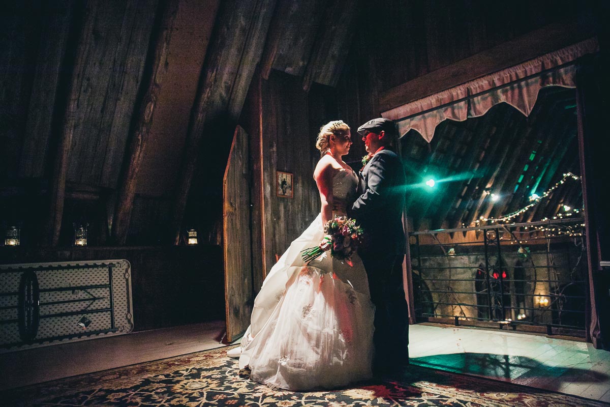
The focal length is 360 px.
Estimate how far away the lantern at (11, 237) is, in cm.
414.1
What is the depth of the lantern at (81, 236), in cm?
460.2
